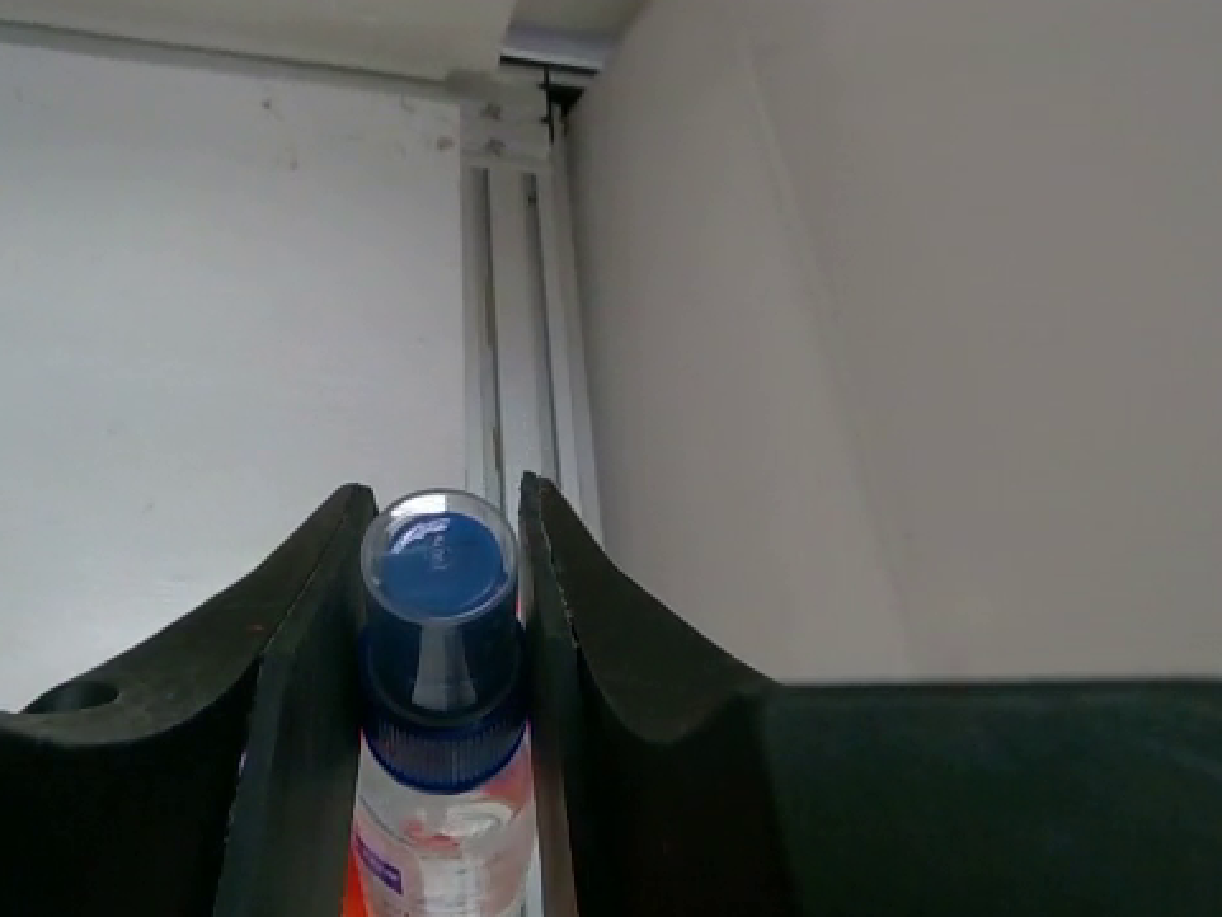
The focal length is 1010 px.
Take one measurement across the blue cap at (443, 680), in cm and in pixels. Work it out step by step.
Physical span ≈ 3.7 cm
Edge pixels: (443, 491), (443, 791)
Span in pixels = 791 − 491 = 300 px
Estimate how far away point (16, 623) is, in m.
0.401
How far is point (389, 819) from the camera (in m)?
0.134
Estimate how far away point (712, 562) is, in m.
0.431
